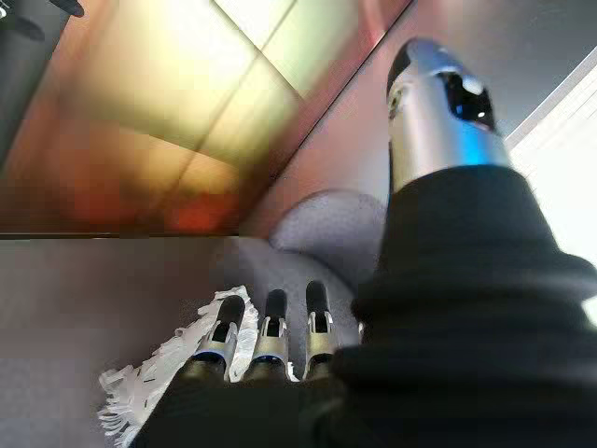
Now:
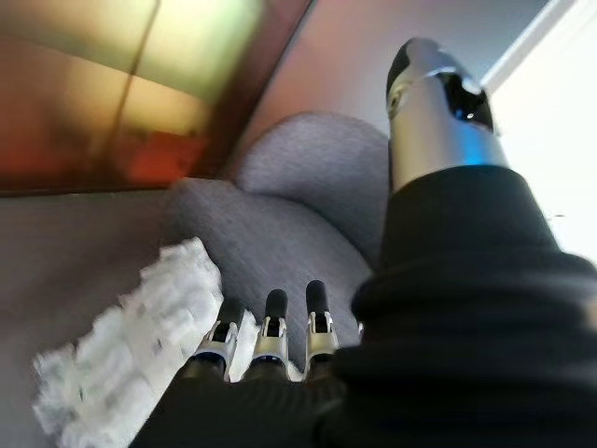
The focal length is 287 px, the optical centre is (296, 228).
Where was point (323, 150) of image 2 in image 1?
[339, 219]
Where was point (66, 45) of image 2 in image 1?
[156, 129]
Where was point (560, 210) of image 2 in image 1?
hidden
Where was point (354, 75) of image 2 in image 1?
[367, 156]
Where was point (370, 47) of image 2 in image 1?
[381, 136]
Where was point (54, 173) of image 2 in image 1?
[120, 218]
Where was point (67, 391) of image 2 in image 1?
[134, 404]
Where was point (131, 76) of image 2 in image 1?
[194, 149]
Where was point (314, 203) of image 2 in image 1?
[328, 260]
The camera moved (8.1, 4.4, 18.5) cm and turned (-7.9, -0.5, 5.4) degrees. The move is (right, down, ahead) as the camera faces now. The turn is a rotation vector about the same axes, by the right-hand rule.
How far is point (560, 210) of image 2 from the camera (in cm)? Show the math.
Same point in image 1: hidden, so can't triangulate
Estimated depth ≈ 151.3 cm
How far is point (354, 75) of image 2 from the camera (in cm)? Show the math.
Same point in image 1: (367, 156)
Lens distortion: small
With the camera's turn undone = (367, 156) rotated by (7.9, 0.5, -5.4) degrees = (364, 105)
Parallax in y = 105 − 75 = 30 px
Pixels from centre = 105 − 228 = -123 px
Depth = (focal length × move down − pixels from centre × move ahead) / parallax = (287 × 4.4 − (-123) × 18.5) / 30 = (1262.8 − (-2275.5)) / 30 = 3538.3 / 30 = 117.9 cm
